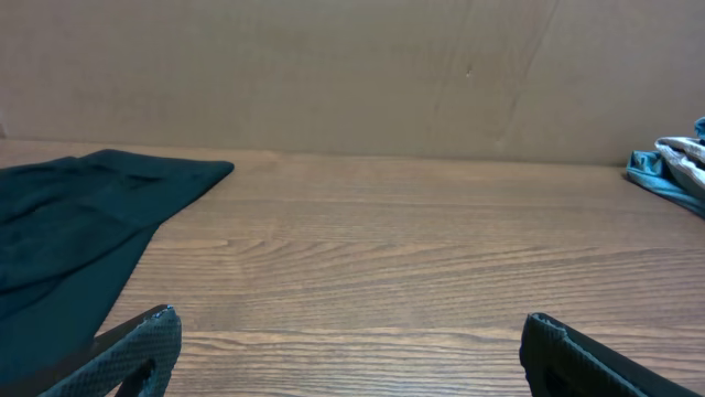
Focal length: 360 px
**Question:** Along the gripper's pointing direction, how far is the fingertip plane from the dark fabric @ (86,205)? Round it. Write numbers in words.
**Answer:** twenty-eight centimetres

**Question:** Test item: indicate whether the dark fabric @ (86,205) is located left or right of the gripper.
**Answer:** left

